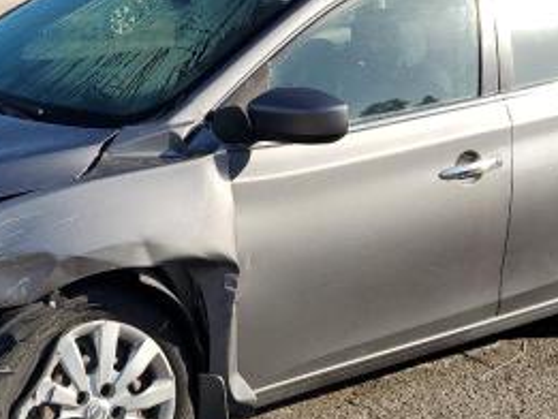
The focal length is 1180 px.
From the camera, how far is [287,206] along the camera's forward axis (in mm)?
3544

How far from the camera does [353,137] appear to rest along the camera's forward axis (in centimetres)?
374

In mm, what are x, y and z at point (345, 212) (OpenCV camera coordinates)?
(203, 10, 3686)

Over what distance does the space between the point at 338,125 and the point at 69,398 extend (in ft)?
3.53

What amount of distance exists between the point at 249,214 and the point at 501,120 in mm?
1143

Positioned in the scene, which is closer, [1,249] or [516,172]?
[1,249]

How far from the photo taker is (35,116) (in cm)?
357

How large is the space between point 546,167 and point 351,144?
35.8 inches

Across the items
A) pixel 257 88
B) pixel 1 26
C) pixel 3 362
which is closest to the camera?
pixel 3 362

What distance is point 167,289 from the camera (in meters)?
3.33

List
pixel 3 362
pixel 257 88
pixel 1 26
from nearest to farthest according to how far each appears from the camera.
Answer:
pixel 3 362
pixel 257 88
pixel 1 26

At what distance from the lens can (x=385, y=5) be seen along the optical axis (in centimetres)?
398

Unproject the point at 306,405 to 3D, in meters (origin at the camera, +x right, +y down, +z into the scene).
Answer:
(0.10, 0.70, 4.24)

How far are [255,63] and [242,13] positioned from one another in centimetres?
29

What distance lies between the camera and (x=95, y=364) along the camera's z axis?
10.5 ft

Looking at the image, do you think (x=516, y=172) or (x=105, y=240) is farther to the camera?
(x=516, y=172)

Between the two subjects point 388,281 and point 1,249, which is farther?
point 388,281

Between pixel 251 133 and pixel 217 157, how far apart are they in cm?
12

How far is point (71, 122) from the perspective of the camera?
3488mm

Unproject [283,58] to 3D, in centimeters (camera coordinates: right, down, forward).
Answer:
(1, -46, 365)

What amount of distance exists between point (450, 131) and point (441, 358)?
1124 millimetres

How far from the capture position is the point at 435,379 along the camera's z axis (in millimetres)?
4517

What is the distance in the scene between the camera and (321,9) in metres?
3.77
